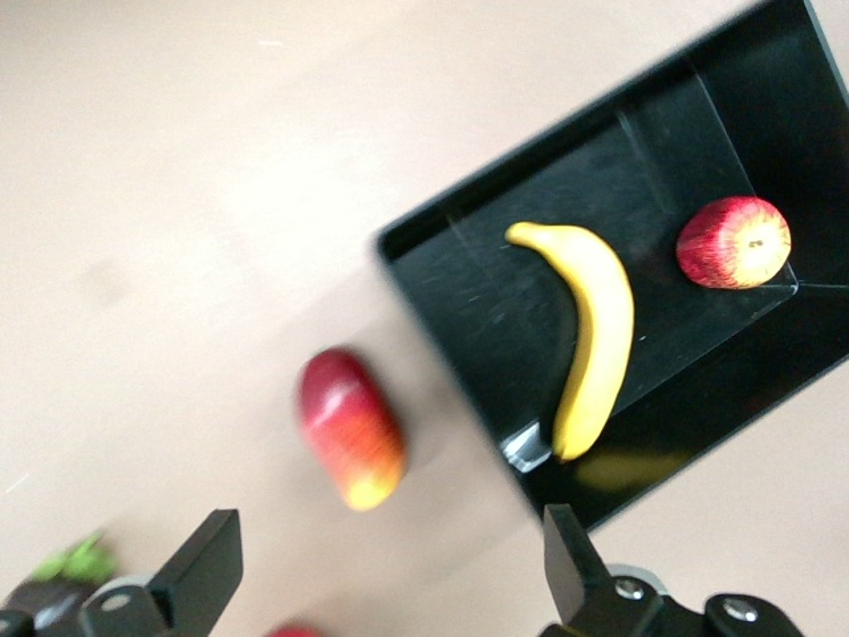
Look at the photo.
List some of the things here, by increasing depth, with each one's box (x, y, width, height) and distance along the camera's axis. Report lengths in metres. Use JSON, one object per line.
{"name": "purple eggplant", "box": [3, 533, 114, 97], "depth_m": 0.349}
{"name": "red fruit", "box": [300, 348, 106, 163], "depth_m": 0.355}
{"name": "red apple", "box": [677, 196, 114, 93], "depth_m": 0.376}
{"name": "black plastic tray", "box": [379, 0, 470, 526], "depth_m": 0.390}
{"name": "yellow banana", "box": [505, 222, 129, 238], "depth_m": 0.392}

